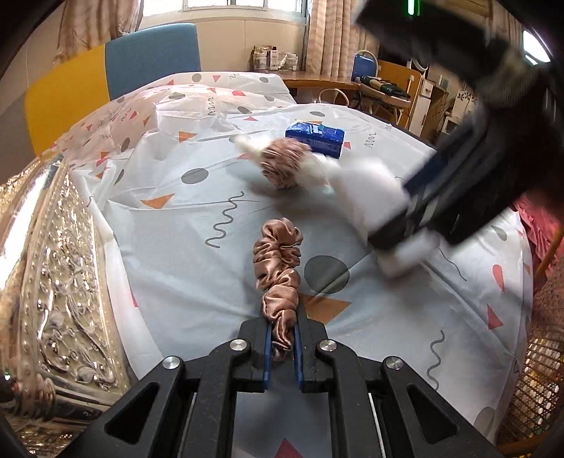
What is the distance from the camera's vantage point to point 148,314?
4.63 inches

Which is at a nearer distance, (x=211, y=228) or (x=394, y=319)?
(x=394, y=319)

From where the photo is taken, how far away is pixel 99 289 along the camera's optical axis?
9.2cm

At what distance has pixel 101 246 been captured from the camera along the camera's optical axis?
129 millimetres

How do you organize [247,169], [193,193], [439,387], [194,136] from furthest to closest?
[194,136], [247,169], [193,193], [439,387]

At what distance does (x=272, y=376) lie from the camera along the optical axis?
0.329 ft

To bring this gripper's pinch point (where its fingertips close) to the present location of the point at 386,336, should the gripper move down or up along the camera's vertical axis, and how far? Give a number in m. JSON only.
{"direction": "down", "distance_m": 0.022}

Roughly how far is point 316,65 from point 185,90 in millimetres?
1141

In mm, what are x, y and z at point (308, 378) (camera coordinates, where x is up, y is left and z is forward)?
(-44, -9, 62)

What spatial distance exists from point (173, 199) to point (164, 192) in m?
0.021

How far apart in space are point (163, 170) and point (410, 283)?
0.916 feet

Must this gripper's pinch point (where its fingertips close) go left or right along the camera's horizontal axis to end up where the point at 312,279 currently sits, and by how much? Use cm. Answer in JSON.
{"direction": "right", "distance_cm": 2.2}

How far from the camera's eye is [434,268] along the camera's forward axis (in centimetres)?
14.8

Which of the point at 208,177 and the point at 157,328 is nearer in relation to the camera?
the point at 157,328

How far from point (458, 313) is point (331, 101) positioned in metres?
1.106

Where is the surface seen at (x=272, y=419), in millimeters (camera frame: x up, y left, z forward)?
(-88, 4, 84)

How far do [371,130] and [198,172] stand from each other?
327 mm

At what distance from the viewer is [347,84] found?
2.491 feet

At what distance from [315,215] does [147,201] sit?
168mm

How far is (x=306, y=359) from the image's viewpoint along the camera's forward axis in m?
0.071

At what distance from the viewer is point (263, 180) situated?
216 mm

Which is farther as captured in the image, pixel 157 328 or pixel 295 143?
pixel 295 143

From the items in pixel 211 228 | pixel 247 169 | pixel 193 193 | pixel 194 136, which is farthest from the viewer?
pixel 194 136

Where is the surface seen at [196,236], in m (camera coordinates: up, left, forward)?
(0.007, 0.066, 0.163)

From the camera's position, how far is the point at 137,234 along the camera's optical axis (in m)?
0.160

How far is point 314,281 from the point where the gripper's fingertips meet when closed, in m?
0.028

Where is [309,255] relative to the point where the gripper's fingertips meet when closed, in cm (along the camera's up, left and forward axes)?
(2.8, -2.1, 2.5)
